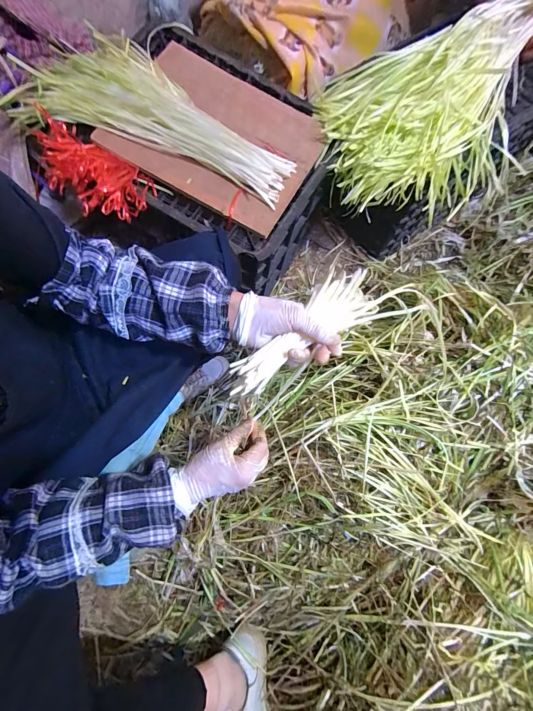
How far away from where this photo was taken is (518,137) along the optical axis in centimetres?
78.6

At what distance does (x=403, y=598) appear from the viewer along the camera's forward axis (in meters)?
0.50

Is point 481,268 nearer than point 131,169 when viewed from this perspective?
No

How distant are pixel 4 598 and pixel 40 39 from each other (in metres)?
1.06

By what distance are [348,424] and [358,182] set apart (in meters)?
0.50

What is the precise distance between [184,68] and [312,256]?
19.46 inches

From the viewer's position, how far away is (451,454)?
50.7 cm

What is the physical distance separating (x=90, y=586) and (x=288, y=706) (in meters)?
0.47

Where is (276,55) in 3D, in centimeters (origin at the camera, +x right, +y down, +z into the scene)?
(2.1, -76.5, 84.7)

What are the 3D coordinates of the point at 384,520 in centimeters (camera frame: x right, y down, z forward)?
(20.4, 29.4, 50.1)

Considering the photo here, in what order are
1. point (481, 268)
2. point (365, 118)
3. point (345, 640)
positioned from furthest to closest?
point (481, 268)
point (365, 118)
point (345, 640)

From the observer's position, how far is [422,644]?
46.5 cm

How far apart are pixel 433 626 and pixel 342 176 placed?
2.897ft

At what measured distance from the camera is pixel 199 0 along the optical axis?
937 mm

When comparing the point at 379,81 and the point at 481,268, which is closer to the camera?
the point at 379,81

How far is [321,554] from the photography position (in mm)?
515

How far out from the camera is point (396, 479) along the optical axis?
0.51m

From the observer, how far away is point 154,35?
674 millimetres

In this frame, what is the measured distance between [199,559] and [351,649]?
32.5 cm

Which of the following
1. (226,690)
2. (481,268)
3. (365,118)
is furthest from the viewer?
(481,268)

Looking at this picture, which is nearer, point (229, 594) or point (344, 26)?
point (229, 594)

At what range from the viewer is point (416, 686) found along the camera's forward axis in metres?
0.43

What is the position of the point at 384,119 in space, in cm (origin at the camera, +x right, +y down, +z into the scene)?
(21.8, -43.5, 61.2)
